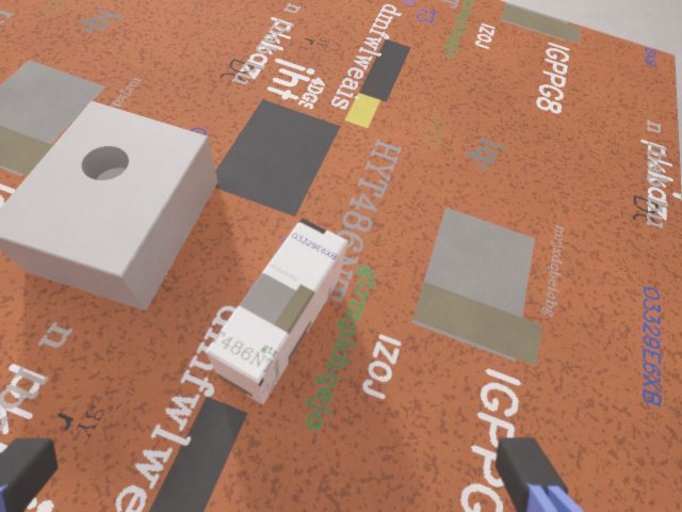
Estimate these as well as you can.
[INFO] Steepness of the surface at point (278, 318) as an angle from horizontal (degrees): 0 degrees
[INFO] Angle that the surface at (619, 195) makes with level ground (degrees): 0 degrees
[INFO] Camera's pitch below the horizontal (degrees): 60 degrees
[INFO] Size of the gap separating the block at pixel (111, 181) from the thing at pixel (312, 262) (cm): 4 cm
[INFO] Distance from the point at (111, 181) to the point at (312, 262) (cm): 7 cm
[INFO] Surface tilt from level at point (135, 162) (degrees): 0 degrees
